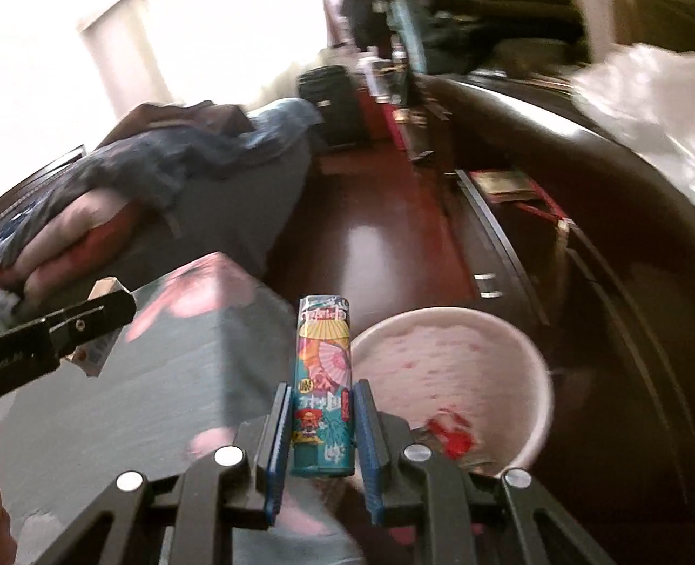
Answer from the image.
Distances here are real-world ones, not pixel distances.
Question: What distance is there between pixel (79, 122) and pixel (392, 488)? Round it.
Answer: About 370 cm, straight-line.

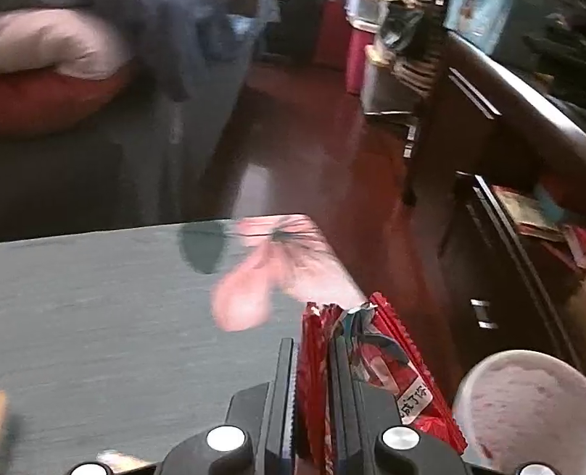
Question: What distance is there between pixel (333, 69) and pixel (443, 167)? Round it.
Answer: About 179 cm, straight-line.

